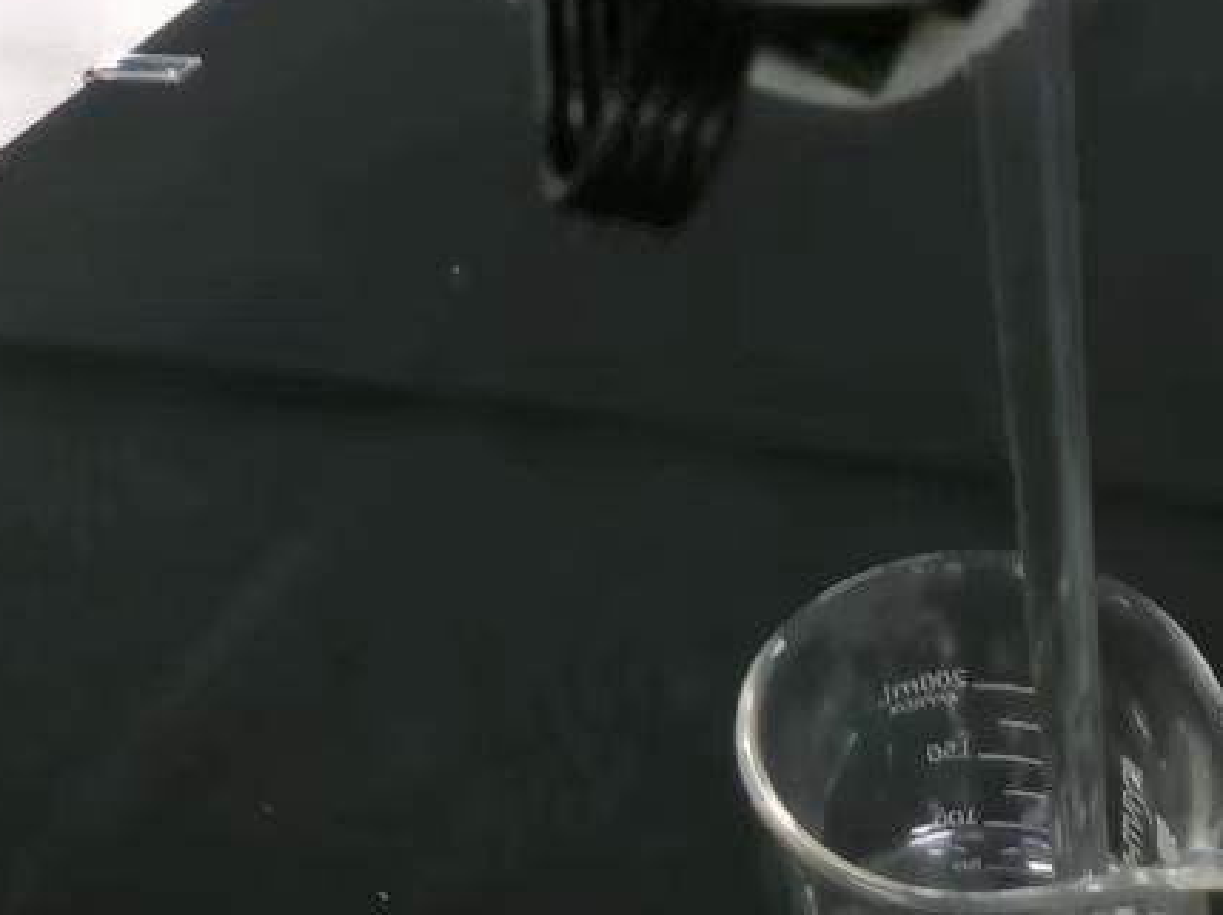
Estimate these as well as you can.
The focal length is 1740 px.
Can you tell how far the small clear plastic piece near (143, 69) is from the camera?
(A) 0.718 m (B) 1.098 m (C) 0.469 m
(A) 0.718 m

